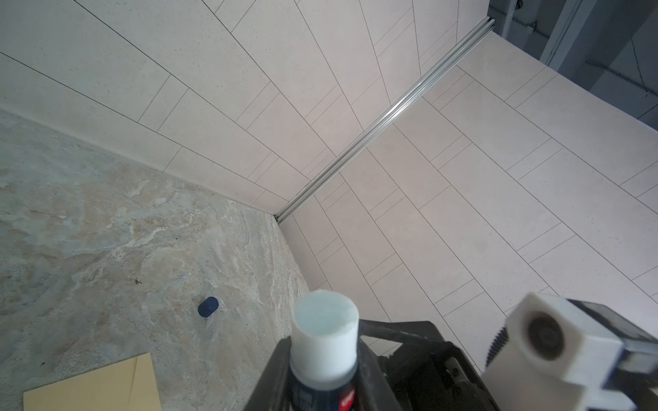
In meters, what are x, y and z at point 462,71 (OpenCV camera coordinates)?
(0.479, -0.457, 0.760)

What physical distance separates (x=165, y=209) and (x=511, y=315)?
57.4 centimetres

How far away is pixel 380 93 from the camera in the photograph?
2.481 feet

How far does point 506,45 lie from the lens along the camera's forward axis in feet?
2.349

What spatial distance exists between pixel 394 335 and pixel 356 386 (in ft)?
0.330

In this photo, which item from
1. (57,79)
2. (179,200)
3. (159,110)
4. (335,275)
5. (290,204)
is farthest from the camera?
(290,204)

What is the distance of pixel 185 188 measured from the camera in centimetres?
59.2

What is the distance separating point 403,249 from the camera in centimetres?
73.8

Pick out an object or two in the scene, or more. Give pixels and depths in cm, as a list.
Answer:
- small dark blue cap (207,306): 40.6 cm

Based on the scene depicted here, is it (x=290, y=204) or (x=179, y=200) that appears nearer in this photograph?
(x=179, y=200)

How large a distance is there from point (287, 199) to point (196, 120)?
445 mm

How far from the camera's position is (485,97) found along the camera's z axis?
2.341 ft

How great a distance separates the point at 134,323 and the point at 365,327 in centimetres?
33.9

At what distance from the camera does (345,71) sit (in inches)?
25.00

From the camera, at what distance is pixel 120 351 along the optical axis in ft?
0.952

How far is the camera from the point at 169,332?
350 millimetres

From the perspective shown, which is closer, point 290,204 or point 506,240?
point 506,240

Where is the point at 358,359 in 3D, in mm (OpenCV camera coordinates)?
(14, 45, 79)
